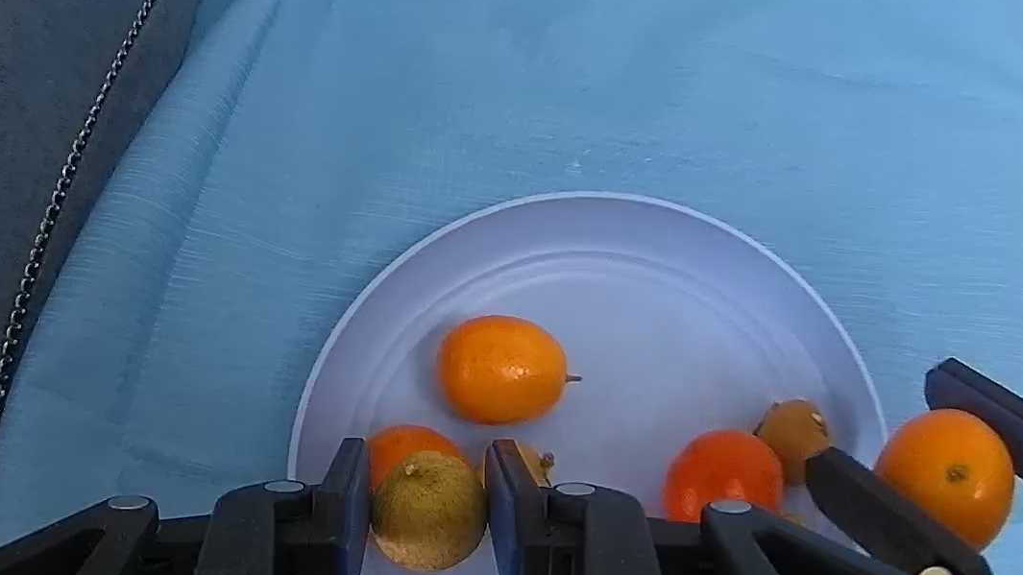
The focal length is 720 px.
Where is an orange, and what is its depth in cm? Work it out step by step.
Position in the image: (501, 368)
Endpoints: (437, 370), (567, 370)
Apparent size = 567 - 437 = 130 px
Physical size: about 3.9 cm
Distance from the camera = focal length * physical size / apparent size = 720 * 3.9 / 130 = 21.6 cm
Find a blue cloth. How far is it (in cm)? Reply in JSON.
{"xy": [645, 46], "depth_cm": 29.2}
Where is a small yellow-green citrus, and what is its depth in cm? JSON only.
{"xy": [429, 512], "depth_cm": 13.1}
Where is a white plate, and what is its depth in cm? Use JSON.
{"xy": [645, 257], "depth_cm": 23.7}
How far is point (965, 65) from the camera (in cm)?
29.2
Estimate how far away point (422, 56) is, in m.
0.288
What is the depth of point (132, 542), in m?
0.084
